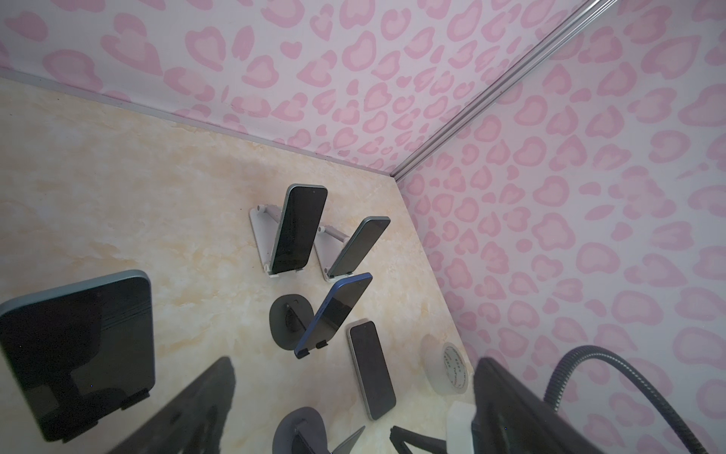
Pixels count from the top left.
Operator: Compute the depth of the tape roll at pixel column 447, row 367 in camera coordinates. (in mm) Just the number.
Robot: 576
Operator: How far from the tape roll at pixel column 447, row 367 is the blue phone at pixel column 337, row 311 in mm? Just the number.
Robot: 381
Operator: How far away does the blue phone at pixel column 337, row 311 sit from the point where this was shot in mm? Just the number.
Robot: 346
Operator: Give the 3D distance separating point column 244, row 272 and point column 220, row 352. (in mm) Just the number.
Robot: 111
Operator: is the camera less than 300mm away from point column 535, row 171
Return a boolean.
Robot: false
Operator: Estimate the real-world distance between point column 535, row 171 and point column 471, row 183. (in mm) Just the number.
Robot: 161
